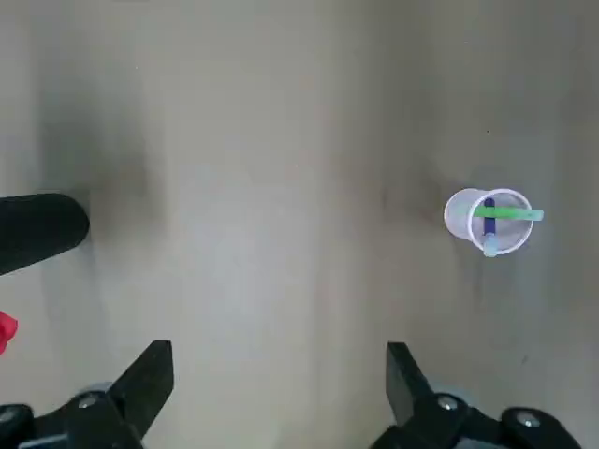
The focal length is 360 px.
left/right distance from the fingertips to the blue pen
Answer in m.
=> right by 0.266
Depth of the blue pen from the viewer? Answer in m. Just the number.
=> 0.505
